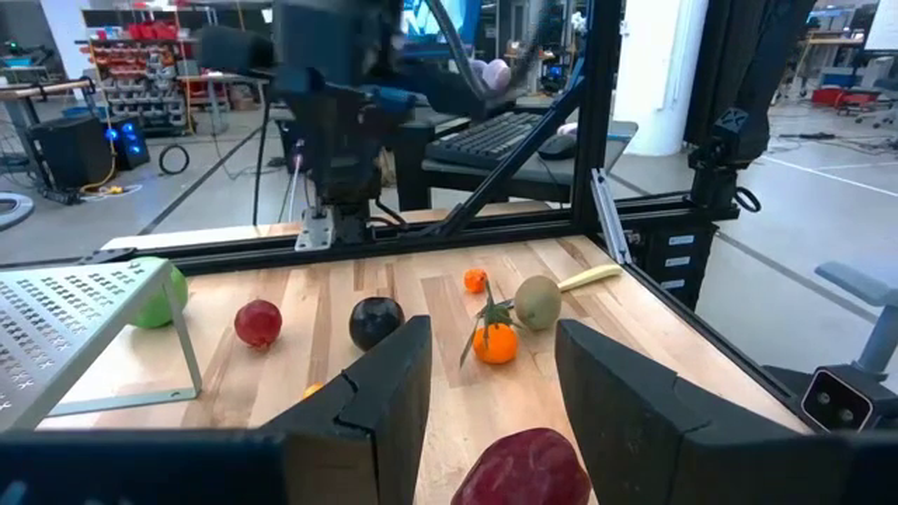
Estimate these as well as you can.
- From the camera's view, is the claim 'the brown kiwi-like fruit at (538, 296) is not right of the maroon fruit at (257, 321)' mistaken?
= yes
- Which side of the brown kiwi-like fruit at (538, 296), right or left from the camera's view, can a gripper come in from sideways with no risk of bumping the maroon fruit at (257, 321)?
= right
